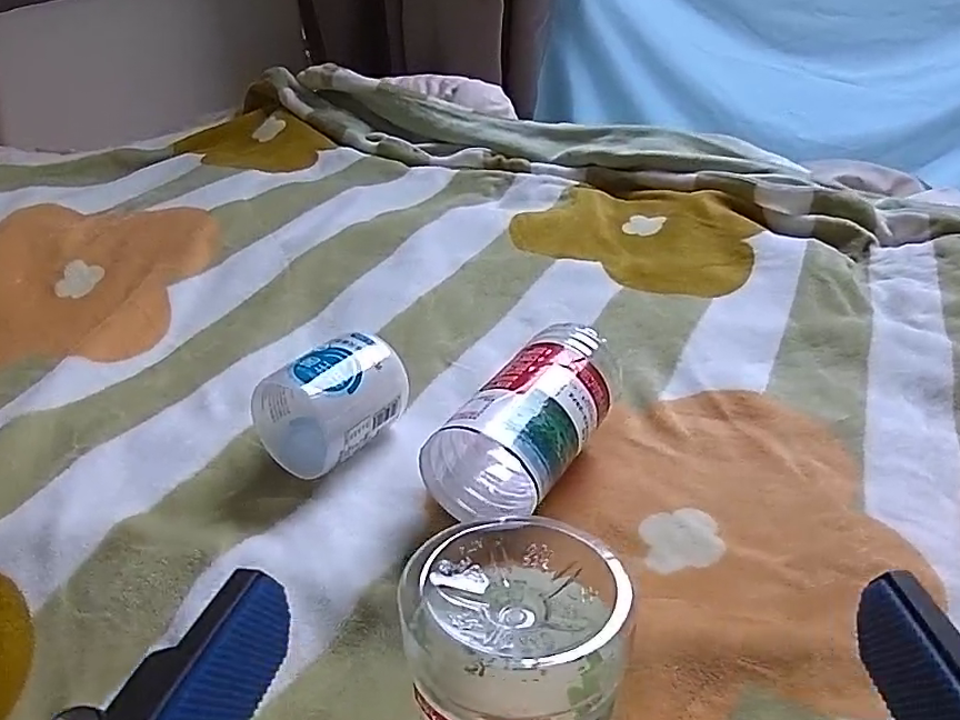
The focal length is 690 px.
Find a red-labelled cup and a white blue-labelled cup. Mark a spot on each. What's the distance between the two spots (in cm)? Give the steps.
Red-labelled cup: at (523, 422), depth ≈ 31.6 cm
White blue-labelled cup: at (331, 402), depth ≈ 33.4 cm
Offset in the image plane ≈ 10.0 cm
Depth offset = 33.4 − 31.6 = 1.8 cm
Total distance = √(offset in the image plane² + depth offset²) = √(10.0² + 1.8²) = 10.2 cm
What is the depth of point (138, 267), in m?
0.515
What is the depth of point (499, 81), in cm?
109.6
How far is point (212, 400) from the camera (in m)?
0.405
